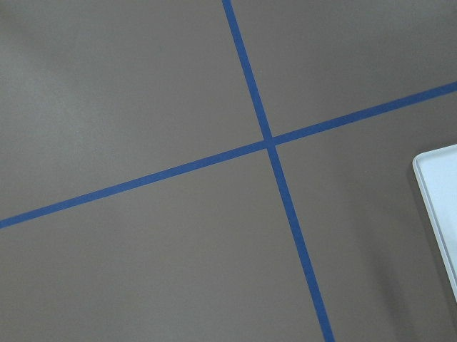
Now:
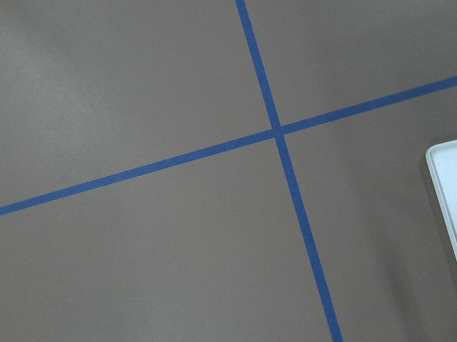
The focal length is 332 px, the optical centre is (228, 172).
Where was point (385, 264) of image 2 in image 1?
[375, 270]
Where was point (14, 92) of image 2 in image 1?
[15, 108]
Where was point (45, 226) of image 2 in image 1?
[46, 237]
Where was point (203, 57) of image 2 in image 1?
[197, 72]
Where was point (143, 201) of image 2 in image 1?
[140, 212]
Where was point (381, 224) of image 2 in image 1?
[371, 231]
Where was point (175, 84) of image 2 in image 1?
[170, 98]
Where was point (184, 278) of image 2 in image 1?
[181, 286]
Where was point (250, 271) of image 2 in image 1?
[245, 278]
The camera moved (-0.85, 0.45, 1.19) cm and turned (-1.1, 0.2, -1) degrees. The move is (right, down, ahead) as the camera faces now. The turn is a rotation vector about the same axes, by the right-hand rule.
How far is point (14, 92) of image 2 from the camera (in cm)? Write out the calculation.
In image 1: (15, 108)
Lens distortion: small
With the camera's turn undone = (15, 108) rotated by (1.1, -0.2, 1) degrees = (14, 97)
Parallax in y = 97 - 92 = 5 px, too small to triangulate
Depth by eye ≈ 41.5 cm
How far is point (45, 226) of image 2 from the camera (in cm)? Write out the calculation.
In image 1: (46, 237)
Lens distortion: small
With the camera's turn undone = (46, 237) rotated by (1.1, -0.2, 1) degrees = (44, 227)
Parallax in x = 44 - 45 = -1 px, too small to triangulate
Depth by eye ≈ 39.1 cm
